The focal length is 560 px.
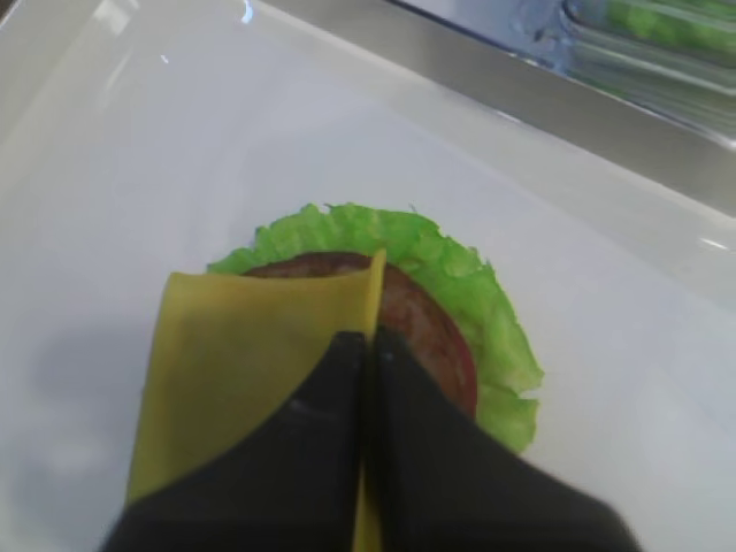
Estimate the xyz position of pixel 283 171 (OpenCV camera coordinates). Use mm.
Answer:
(-34, -34, 217)

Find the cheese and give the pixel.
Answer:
[253,358]

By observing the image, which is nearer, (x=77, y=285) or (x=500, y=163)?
(x=500, y=163)

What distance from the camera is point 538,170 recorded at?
0.198 metres

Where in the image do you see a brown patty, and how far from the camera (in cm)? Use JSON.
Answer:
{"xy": [423, 327], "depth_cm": 15.1}

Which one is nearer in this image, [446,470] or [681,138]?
[446,470]

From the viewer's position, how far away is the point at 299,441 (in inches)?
2.91

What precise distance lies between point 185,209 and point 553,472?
16.2 cm

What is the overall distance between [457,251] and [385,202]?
4.3 centimetres

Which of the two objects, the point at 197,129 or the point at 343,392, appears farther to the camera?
the point at 197,129

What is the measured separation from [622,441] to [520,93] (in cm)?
11.7

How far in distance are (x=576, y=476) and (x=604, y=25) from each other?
132mm

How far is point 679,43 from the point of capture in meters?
0.152

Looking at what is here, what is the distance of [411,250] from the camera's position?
17.5 centimetres

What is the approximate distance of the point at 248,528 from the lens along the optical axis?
5.0 centimetres

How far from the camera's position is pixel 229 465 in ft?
0.219

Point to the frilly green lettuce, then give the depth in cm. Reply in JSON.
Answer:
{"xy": [460, 288], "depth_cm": 16.9}

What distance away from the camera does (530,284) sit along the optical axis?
0.620ft

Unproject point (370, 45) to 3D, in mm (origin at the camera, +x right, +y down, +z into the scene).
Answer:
(0, -83, 218)

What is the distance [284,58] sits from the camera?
0.229 metres
